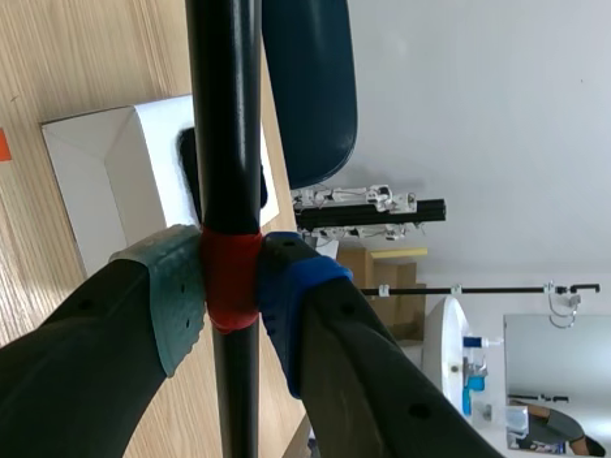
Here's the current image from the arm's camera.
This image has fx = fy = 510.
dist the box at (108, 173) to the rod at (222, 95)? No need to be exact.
approx. 24 cm
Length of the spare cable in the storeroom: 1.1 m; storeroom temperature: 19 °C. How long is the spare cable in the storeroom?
The spare cable in the storeroom is 1.1 m long.
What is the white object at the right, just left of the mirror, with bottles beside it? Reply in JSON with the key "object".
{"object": "sink"}
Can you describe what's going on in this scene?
A gripper with two dark fingers is holding a black rod at a red band, above a light wooden surface with a white box on it. In the background there is a pale wall, some cardboard boxes, and a white sink with bottles and a mirror nearby.
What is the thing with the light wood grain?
A wooden tabletop
